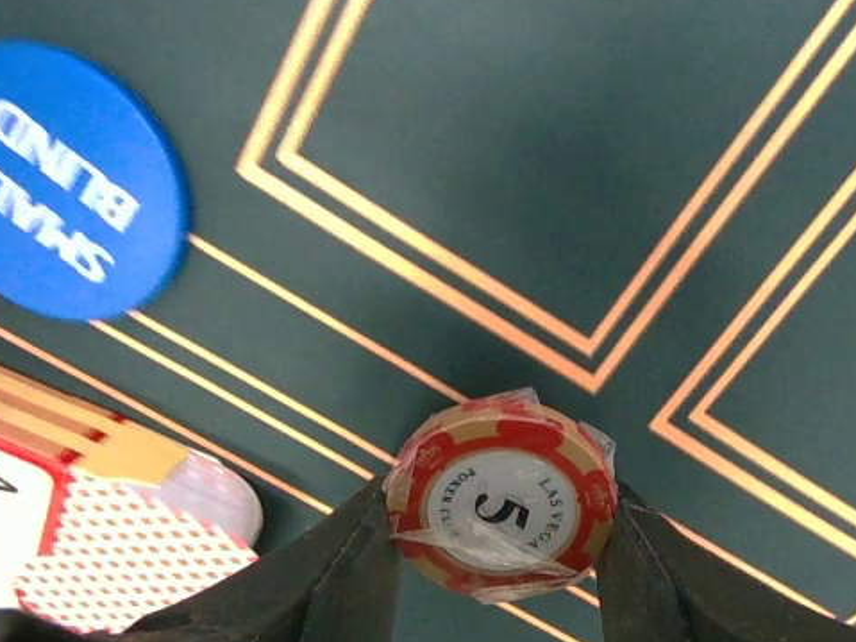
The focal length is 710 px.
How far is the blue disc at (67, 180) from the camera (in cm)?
12.6
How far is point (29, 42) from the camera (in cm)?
11.9
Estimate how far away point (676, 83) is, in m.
0.117
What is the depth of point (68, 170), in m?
0.124
